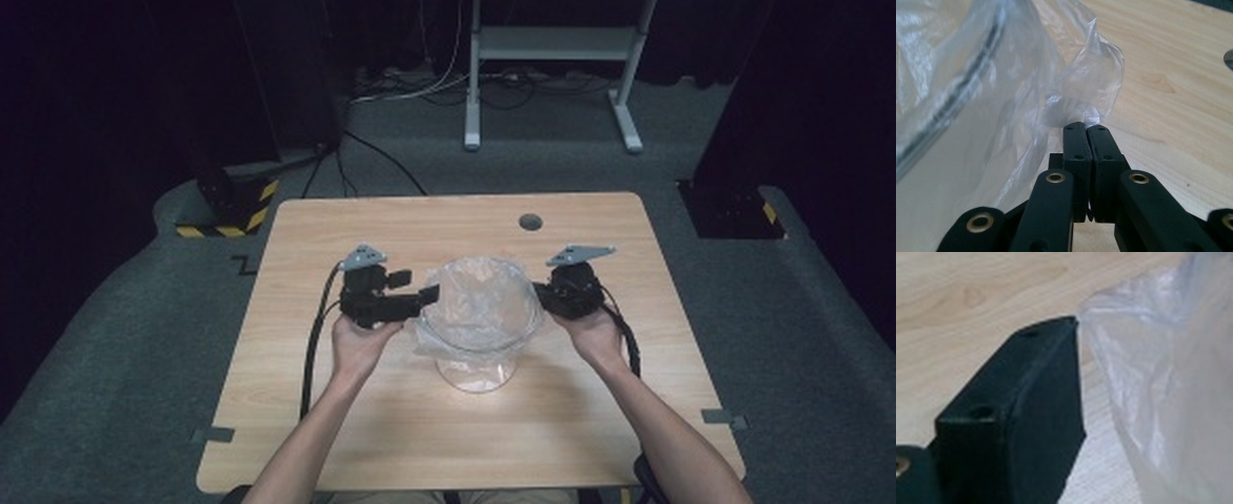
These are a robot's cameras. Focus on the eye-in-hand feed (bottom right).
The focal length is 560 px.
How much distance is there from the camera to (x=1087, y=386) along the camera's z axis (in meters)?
0.29

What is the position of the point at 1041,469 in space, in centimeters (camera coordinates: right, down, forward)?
(-0.3, 1.3, 8.4)

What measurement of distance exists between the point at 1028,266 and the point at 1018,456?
0.27m

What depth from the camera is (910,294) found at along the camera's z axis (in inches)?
12.16

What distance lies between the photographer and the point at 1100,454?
0.27m

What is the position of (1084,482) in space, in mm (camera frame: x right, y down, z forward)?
(10, 46, 257)

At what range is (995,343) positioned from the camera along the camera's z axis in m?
0.30

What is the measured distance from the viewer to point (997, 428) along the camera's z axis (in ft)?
0.24

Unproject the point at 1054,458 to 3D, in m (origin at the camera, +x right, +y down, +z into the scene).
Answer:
(-0.001, 0.012, 0.090)

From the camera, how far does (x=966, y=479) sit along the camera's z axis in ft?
0.25

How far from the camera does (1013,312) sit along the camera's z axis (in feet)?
1.02

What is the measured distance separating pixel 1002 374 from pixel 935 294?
239 mm

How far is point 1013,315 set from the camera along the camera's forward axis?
0.31 metres

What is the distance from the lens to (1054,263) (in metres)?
0.34
